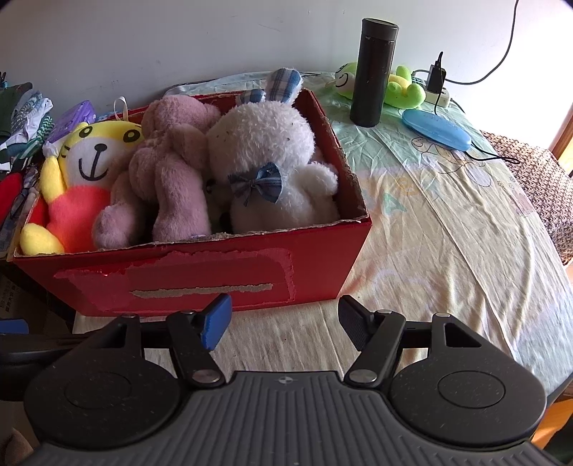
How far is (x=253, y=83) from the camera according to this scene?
21.62 inches

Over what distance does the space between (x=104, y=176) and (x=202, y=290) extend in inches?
5.41

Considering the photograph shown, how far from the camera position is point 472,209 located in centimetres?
35.5

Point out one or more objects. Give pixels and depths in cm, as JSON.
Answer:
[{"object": "green frog plush", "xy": [398, 84], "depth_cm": 46.0}, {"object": "red box", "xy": [201, 272], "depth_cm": 18.4}, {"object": "black flask", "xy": [374, 72], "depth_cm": 37.4}]

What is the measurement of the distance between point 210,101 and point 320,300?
0.245 m

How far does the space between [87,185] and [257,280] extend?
0.580ft

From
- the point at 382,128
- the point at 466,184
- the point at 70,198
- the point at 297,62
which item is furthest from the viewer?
the point at 297,62

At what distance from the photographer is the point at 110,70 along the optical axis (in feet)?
1.628

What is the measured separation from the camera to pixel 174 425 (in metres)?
0.039

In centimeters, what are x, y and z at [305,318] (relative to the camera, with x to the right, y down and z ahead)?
(1.8, 8.5, 25.8)

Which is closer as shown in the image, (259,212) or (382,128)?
(259,212)

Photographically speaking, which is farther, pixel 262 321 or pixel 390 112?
pixel 390 112

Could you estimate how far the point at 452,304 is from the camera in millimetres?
266

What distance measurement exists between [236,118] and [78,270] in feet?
0.516

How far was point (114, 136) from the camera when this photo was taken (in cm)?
20.9

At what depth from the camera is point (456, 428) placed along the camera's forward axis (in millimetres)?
34

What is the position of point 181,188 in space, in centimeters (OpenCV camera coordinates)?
(-7.3, -3.1, 17.4)

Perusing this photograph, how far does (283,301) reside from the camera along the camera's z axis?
0.252 m
